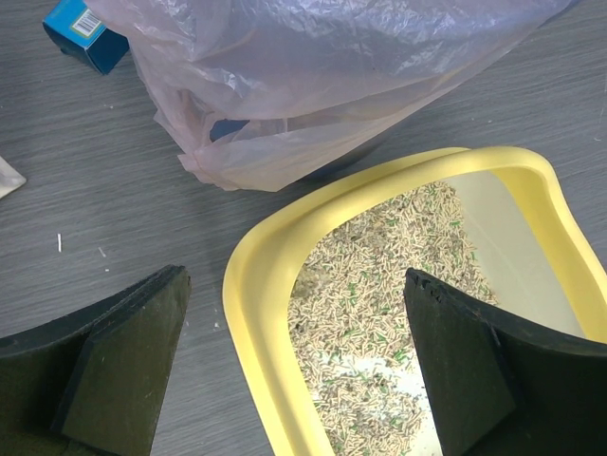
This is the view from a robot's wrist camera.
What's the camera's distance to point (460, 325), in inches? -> ~3.9 in
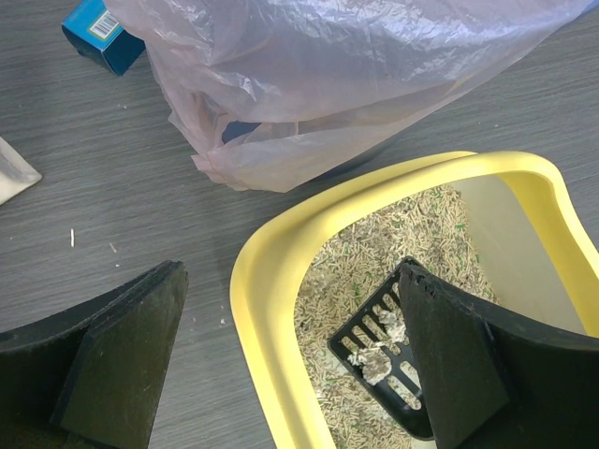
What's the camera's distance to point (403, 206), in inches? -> ~13.8 in
